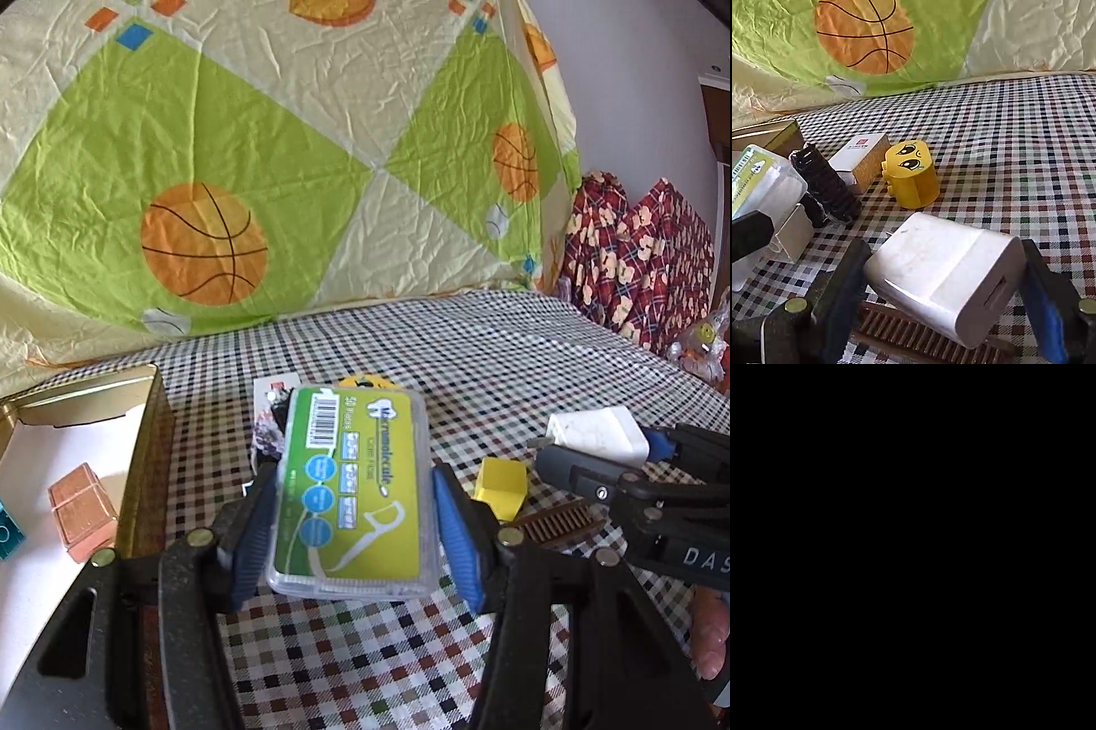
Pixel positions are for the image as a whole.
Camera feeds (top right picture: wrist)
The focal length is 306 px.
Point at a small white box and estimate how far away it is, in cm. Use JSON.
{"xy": [862, 152], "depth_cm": 28.6}
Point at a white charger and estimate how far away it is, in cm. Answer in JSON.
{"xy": [944, 277], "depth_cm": 8.7}
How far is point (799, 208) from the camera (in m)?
0.218
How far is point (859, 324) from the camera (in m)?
0.141
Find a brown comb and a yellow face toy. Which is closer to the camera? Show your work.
Brown comb: pixel (932, 346), depth ~ 12.6 cm
Yellow face toy: pixel (912, 175), depth ~ 22.6 cm
Depths: 12.6 < 22.6
Answer: brown comb
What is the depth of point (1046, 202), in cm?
21.6
